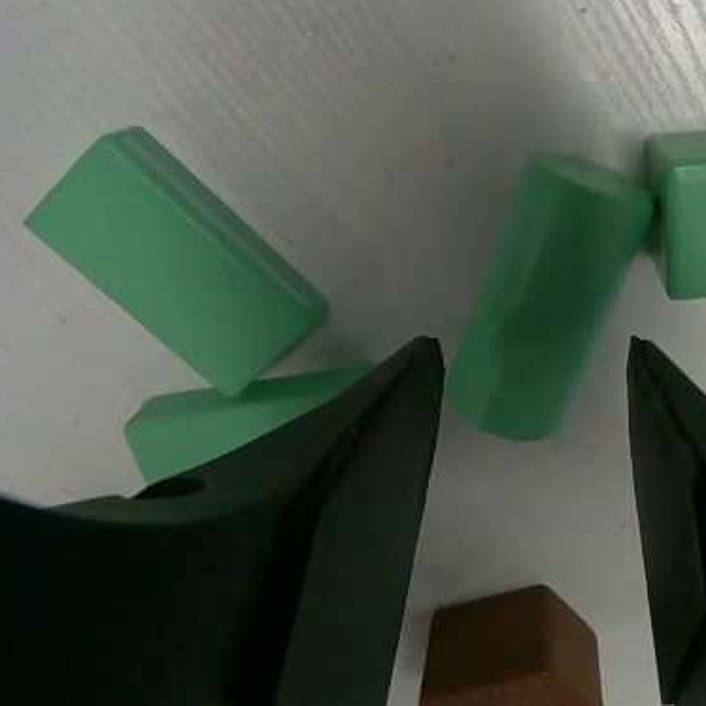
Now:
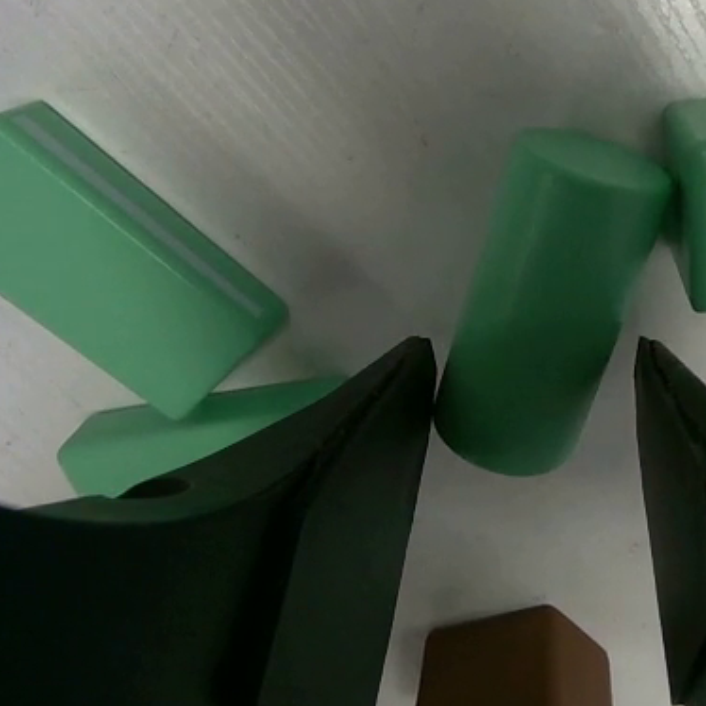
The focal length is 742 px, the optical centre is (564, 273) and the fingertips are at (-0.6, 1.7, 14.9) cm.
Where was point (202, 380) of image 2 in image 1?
[254, 364]
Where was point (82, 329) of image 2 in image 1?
[159, 316]
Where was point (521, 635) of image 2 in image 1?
[519, 616]
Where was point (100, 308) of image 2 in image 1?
[177, 298]
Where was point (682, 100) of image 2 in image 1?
[660, 133]
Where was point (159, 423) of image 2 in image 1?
[215, 402]
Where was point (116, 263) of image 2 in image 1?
[193, 259]
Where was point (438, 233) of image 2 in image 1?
[458, 239]
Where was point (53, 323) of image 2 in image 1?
[136, 310]
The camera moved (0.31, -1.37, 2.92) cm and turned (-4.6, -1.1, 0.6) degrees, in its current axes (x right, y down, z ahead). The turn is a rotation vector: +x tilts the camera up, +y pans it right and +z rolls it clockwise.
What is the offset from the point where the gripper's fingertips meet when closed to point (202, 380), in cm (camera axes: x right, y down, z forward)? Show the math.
In image 1: (254, 364)
Lens distortion: small
With the camera's turn undone = (254, 364) rotated by (4.6, 1.1, -0.6) degrees = (273, 307)
Shift in y = 307 - 380 = -73 px
Pixels from centre = 307 - 273 = 34 px
Depth = (focal length * move down - pixels from centre * move ahead) / shift = (742 * (-1.37) - 34 * 2.92) / (-73) = (-1016.54 - 99.28) / (-73) = -1115.82 / (-73) = 15.3 cm
Right of the camera = (x - centre x) * depth / focal length = (202 - 564) * 15.3 / 742 = -7.5 cm
Down from the camera = (y - centre y) * depth / focal length = (380 - 273) * 15.3 / 742 = 2.2 cm
Offset = (right, down, depth) - fingertips = (-7.5, 2.2, 15.3) - (-0.6, 1.7, 14.9) = (-6.9, 0.5, 0.4) cm
Between the fingers? no
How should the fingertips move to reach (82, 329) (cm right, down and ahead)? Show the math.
In image 1: (159, 316)
Lens distortion: small
With the camera's turn undone = (159, 316) rotated by (4.6, 1.1, -0.6) degrees = (178, 260)
Shift in x = 178 - 82 = 96 px
Pixels from centre = 178 - 564 = -386 px
Depth = (focal length * move right - pixels from centre * move ahead) / shift = (742 * 0.31 - (-386) * 2.92) / 96 = (230.02 - (-1127.12)) / 96 = 1357.14 / 96 = 14.1 cm
Right of the camera ≈ -9.3 cm
Down from the camera ≈ 1.1 cm
Offset = (right, down, depth) - fingertips = (-9.3, 1.1, 14.1) - (-0.6, 1.7, 14.9) = (-8.7, -0.6, -0.8) cm
Between the fingers? no
